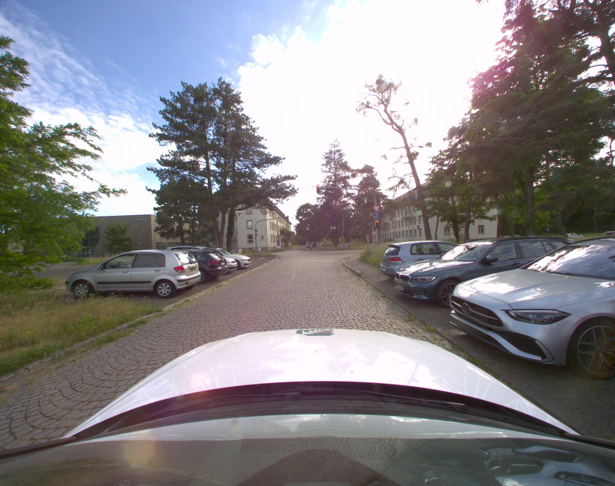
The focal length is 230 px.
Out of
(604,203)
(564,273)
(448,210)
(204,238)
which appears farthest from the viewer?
(204,238)

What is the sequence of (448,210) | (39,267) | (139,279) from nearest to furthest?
(139,279)
(39,267)
(448,210)

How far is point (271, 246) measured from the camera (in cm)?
6079

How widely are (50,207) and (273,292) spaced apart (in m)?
6.57

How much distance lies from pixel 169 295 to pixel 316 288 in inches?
182

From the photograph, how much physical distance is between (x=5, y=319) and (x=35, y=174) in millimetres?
4828

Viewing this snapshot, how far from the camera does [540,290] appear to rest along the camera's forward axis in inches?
115

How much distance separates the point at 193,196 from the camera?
22.1 meters

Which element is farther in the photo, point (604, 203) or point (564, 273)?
point (604, 203)

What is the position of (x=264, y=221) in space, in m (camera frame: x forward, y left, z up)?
(56.22, 11.46, 4.75)

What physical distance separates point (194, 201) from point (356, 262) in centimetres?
1734

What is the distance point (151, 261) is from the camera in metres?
7.28

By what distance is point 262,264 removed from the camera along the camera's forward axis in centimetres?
1879

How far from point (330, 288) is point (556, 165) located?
8.57 meters

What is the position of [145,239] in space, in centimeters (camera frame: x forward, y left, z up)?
(5637, 4077, 50)

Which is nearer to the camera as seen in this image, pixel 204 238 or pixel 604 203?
pixel 604 203

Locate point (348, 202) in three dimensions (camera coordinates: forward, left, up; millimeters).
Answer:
(45793, -7253, 7688)

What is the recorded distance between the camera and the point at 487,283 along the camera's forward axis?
343 centimetres

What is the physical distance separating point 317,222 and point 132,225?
45491mm

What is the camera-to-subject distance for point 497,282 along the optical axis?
3.41m

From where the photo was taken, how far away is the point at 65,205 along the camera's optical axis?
6.42 m

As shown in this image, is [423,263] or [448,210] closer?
[423,263]

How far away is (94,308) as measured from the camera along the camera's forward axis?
5.06 metres
